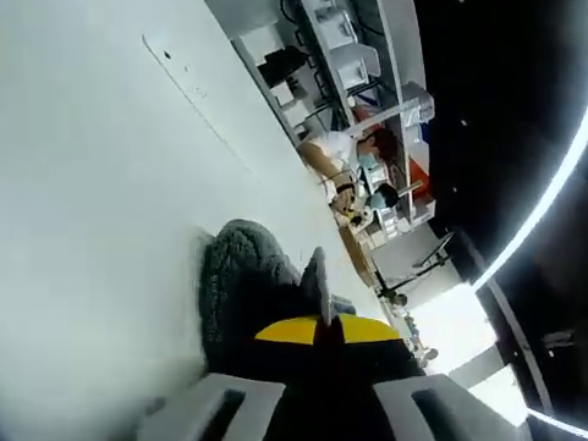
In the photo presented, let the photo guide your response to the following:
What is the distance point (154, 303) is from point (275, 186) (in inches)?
13.76

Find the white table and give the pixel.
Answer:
(65,189)

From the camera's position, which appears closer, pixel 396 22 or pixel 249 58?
pixel 249 58

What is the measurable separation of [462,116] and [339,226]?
2957 mm

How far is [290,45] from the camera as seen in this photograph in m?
2.40

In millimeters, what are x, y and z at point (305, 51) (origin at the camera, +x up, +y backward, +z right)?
(1887, -2464, 74)

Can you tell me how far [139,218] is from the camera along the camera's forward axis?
0.364 feet

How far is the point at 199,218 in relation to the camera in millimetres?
166

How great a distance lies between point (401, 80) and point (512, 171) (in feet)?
6.64

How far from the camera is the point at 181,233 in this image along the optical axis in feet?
0.46

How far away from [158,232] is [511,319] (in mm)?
6047

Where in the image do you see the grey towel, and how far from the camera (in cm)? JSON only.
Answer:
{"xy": [242, 275], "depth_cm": 13.4}

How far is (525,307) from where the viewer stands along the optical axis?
3150mm

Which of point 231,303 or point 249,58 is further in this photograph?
point 249,58

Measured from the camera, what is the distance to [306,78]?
2.83 metres

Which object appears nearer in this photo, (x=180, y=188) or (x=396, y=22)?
(x=180, y=188)

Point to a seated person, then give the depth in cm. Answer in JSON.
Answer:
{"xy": [340, 159], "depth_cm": 161.7}

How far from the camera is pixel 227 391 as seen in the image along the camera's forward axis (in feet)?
0.20

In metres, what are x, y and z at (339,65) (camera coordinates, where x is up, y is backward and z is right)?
(1.398, -2.006, 0.378)

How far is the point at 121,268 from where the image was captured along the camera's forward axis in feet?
0.29
